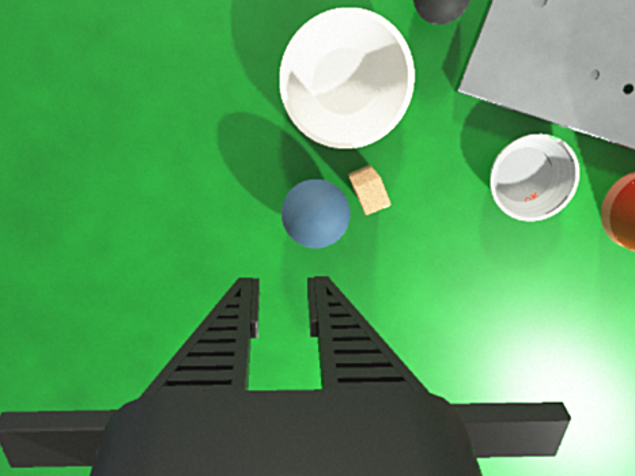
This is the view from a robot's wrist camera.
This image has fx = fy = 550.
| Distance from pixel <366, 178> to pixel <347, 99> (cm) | 8 cm |
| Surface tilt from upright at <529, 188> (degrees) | 90° |
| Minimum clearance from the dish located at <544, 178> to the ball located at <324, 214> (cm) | 12 cm |
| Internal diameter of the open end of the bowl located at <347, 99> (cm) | 9 cm |
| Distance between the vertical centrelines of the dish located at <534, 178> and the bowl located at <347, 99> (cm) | 17 cm |
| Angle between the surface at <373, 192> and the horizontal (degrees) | 0° |
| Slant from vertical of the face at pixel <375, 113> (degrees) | 47° |
